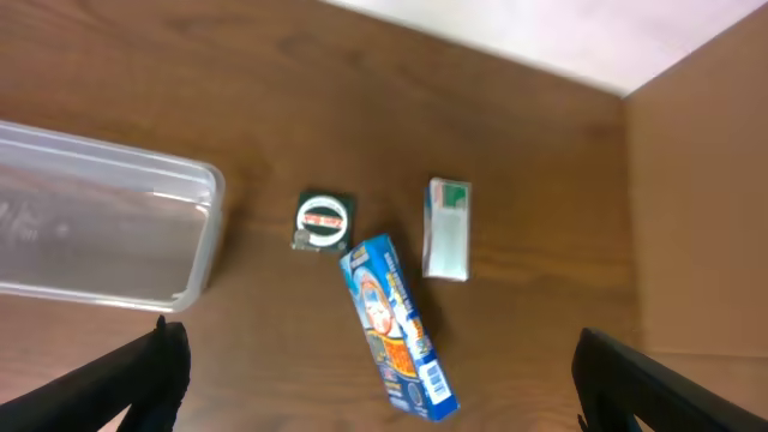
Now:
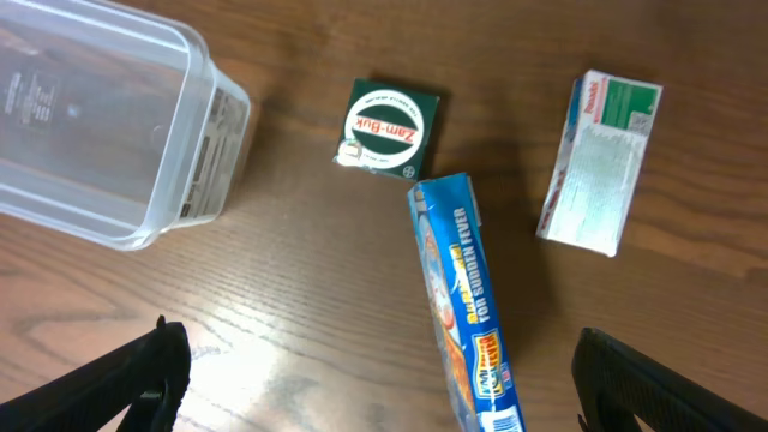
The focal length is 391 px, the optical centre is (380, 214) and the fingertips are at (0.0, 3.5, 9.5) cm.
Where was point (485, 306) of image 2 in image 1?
[410, 303]
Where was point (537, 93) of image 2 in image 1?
[405, 193]
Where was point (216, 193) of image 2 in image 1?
[205, 277]
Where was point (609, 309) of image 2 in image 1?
[469, 314]
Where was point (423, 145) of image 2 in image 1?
[348, 228]
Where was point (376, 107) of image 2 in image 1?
[315, 208]
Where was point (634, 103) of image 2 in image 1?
[456, 196]
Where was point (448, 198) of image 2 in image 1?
[379, 247]
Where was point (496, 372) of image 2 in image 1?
[422, 340]
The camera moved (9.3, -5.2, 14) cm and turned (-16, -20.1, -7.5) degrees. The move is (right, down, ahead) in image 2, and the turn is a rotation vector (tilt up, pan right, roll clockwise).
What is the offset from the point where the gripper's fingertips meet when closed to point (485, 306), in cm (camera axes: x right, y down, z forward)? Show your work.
Match in image 1: (410, 303)
Lens distortion: small
Corrected for the turn = (410, 303) rotated by (16, 20.1, 7.5) degrees = (550, 207)
Parallax in y = 207 - 306 = -99 px
Pixels from centre = 207 - 214 = -7 px
Depth = (focal length * move down - pixels from centre * move ahead) / parallax = (391 * (-5.2) - (-7) * 14) / (-99) = (-2033.2 - (-98)) / (-99) = -1935.2 / (-99) = 19.5 cm
Right of the camera = (x - centre x) * depth / focal length = (485 - 380) * 19.5 / 391 = 5.2 cm
Down from the camera = (y - centre y) * depth / focal length = (306 - 214) * 19.5 / 391 = 4.6 cm
Offset = (right, down, depth) - fingertips = (5.2, 4.6, 19.5) - (0.0, 3.5, 9.5) = (5.2, 1.1, 10.0) cm
Between the fingers? no
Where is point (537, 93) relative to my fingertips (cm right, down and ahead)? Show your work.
Match in image 1: (405, 193)
Lens distortion: small
Corrected for the turn = (405, 193) rotated by (16, 20.1, 7.5) degrees = (570, 84)
Parallax in x = 570 - 537 = 33 px
Pixels from centre = 570 - 380 = 190 px
Depth = (focal length * move right - pixels from centre * move ahead) / parallax = (391 * 9.3 - 190 * 14) / 33 = (3636.3 - 2660) / 33 = 976.3 / 33 = 29.6 cm
Right of the camera = (x - centre x) * depth / focal length = (537 - 380) * 29.6 / 391 = 11.9 cm
Down from the camera = (y - centre y) * depth / focal length = (93 - 214) * 29.6 / 391 = -9.2 cm
Offset = (right, down, depth) - fingertips = (11.9, -9.2, 29.6) - (0.0, 3.5, 9.5) = (11.9, -12.7, 20.1) cm
Between the fingers? no
